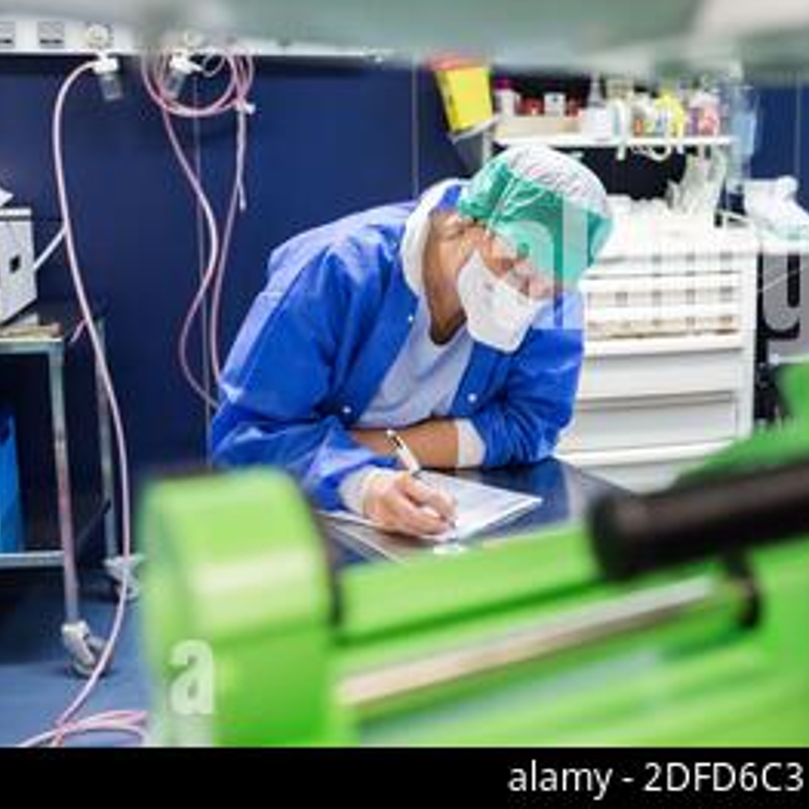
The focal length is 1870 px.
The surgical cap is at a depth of 10.0 feet.
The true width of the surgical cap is 0.8 feet.
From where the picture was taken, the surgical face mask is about 10.0 feet away.
